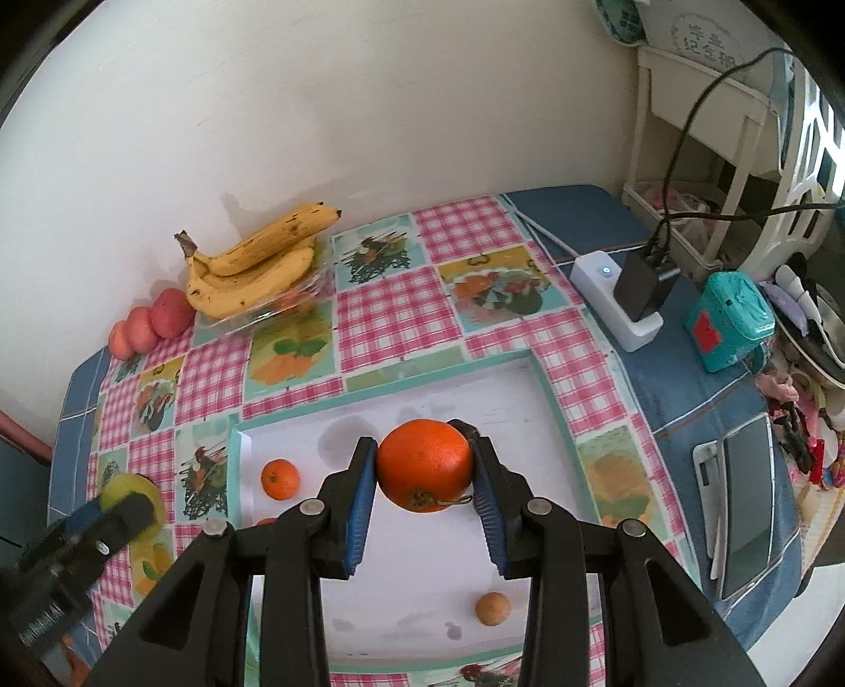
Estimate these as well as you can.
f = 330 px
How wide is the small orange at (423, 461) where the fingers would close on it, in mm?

Approximately 33 millimeters.

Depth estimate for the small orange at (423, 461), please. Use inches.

Roughly 4 inches.

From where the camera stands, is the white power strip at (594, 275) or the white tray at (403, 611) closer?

Pretty sure it's the white tray.

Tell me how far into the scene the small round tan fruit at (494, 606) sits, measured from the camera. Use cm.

17 centimeters from the camera.

